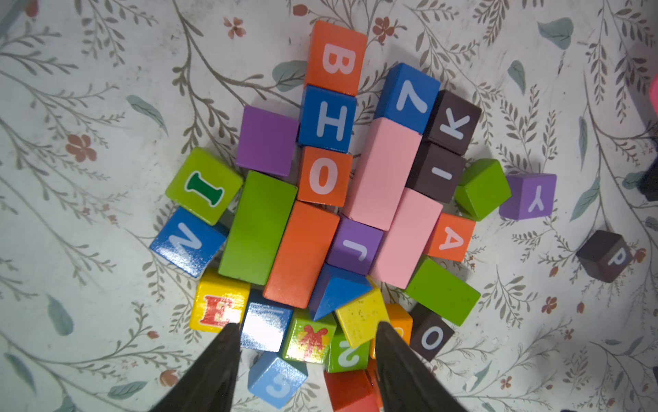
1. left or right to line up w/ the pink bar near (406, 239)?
Right.
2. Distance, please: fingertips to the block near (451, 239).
approx 0.118 m
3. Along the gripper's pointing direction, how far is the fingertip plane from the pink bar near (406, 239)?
About 0.065 m along the axis.
